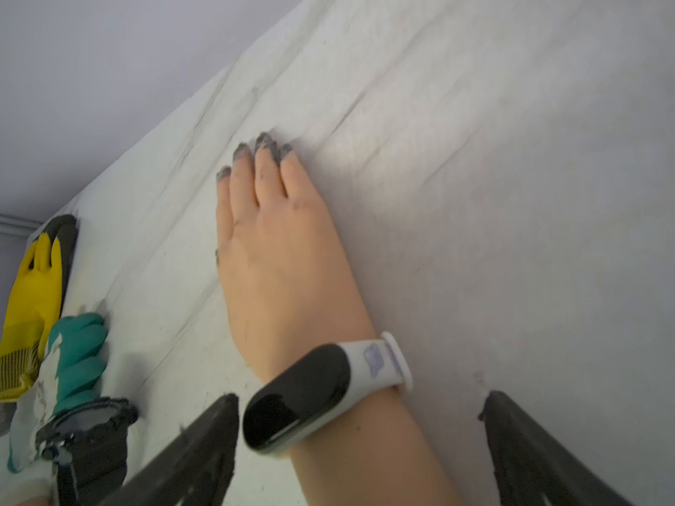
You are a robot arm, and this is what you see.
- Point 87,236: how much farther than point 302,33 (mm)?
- 201 mm
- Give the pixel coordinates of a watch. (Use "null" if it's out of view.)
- 305,394
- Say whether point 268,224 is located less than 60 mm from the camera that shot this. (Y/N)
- N
